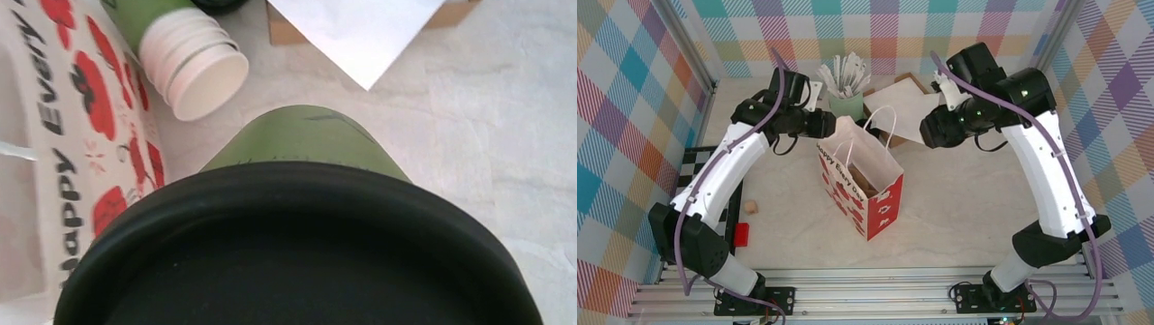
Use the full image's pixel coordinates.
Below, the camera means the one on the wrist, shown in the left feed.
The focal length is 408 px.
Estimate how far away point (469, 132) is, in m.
0.434
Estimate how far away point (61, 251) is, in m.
0.186
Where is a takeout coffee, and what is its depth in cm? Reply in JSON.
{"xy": [299, 280], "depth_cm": 5.1}
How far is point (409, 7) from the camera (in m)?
0.381
